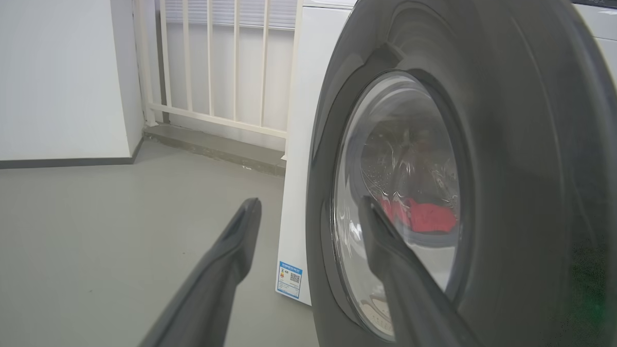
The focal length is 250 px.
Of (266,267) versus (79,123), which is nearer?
(266,267)

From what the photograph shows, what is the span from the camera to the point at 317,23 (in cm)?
46.4

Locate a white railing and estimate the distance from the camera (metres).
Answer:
(211, 61), 1.644 metres

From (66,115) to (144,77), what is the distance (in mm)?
637

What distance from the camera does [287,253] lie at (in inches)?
25.98

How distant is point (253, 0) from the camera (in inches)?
56.24

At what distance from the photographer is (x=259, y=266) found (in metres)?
0.85

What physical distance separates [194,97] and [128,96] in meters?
0.41

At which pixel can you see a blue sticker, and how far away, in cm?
(290, 279), 68.7 cm

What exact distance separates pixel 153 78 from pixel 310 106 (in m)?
1.93

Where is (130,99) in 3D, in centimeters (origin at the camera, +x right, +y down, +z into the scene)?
(-118.8, -49.6, 165.3)

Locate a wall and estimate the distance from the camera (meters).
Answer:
[47, 71], 1.274 meters

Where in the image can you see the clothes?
(422,215)

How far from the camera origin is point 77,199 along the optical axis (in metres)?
1.14

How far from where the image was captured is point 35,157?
1397 mm

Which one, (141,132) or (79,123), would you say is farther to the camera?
(141,132)

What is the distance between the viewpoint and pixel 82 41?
4.206 feet

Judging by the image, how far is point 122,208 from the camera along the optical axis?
1.10 meters

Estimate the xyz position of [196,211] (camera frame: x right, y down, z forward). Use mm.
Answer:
(-516, 179, 1145)

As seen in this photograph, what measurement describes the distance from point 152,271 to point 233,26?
143.1 cm

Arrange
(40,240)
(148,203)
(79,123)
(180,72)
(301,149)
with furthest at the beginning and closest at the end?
(180,72), (79,123), (148,203), (40,240), (301,149)
